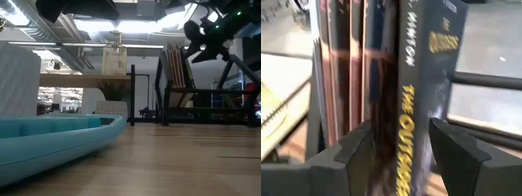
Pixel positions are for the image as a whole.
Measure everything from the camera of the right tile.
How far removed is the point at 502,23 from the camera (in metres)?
2.13

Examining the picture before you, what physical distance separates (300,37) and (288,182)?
3222mm

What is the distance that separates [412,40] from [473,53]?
2.04 meters

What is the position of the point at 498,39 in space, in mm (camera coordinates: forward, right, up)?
(1957, 1174, 643)

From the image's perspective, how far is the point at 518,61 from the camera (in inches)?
66.06

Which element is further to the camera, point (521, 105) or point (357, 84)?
point (521, 105)

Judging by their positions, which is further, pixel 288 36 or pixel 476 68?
pixel 288 36

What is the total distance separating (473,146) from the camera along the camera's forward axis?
0.07 metres

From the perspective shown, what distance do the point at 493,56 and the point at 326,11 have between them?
2031 millimetres

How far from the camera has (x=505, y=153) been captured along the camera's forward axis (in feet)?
0.22

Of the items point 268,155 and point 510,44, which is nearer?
point 268,155

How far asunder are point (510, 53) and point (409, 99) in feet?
6.88

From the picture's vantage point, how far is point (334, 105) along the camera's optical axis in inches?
4.74

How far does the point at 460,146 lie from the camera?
7.2cm

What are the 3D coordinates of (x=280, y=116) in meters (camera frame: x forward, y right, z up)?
(0.251, -0.163, -0.027)

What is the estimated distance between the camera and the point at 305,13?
10.902 ft

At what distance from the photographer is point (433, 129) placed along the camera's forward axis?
0.10 m

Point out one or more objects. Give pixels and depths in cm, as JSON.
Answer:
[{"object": "black book", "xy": [422, 81], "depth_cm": 9.9}]
